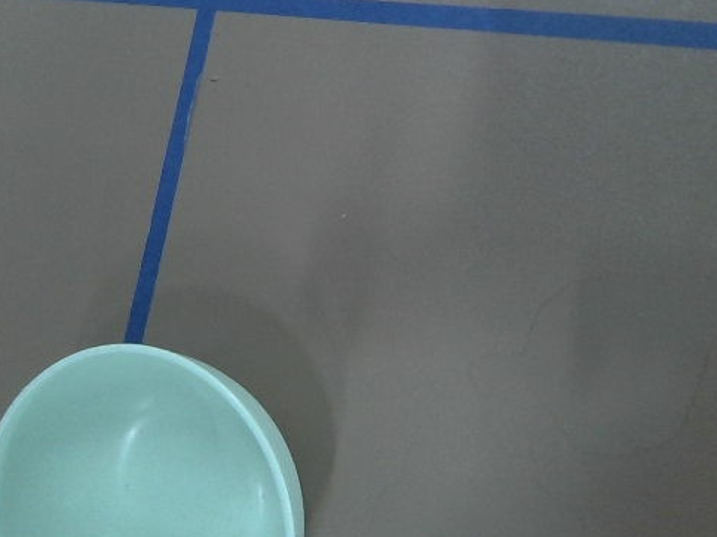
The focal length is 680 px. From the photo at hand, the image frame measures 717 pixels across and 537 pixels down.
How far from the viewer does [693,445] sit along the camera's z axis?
0.257 m

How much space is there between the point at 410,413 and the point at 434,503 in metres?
0.037

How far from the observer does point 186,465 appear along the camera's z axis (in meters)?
0.305

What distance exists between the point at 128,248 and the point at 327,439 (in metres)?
0.132

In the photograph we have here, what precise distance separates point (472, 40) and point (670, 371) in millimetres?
152

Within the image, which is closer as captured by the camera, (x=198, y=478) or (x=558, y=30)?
(x=558, y=30)

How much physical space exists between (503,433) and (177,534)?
150 mm

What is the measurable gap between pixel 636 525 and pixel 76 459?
0.228 metres

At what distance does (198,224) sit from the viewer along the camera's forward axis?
317 mm

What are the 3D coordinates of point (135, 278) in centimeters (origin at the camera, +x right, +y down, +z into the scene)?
(-10.7, 0.5, 32.4)

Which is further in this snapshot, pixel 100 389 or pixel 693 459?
pixel 100 389

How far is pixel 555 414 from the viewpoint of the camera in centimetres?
27.0

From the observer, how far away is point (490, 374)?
0.277 m

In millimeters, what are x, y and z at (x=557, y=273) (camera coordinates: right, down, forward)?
(78, 2, 273)

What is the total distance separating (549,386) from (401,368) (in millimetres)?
59

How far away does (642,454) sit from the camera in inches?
10.31

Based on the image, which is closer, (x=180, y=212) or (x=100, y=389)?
(x=100, y=389)

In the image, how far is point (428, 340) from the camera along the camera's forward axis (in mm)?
285

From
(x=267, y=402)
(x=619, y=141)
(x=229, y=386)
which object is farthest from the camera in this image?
(x=267, y=402)

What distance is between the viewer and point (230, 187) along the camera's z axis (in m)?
0.313

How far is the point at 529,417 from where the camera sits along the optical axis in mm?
273

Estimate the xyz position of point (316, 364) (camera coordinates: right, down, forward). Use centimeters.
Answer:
(-1.8, 4.1, 29.7)

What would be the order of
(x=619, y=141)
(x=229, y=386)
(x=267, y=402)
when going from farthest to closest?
(x=267, y=402) → (x=619, y=141) → (x=229, y=386)
